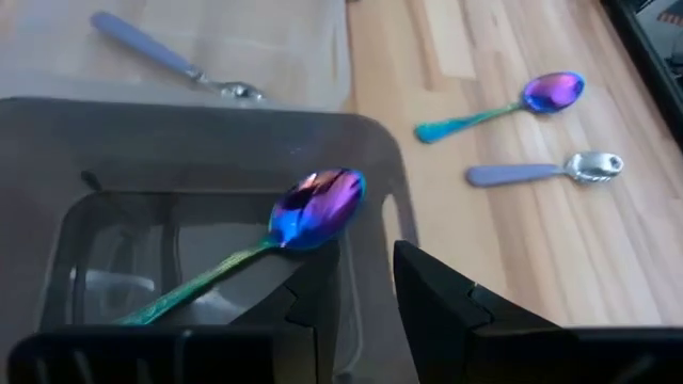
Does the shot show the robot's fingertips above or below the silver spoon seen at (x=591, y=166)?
below
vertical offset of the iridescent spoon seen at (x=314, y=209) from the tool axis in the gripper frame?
down 2.5 cm
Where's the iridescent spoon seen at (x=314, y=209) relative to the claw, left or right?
left
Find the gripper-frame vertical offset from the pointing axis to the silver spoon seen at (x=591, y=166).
down 3.3 cm
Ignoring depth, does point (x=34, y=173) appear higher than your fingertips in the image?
yes
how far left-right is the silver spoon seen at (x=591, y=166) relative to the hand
right 22.5 cm
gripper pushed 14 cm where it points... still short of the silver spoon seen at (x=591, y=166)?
yes
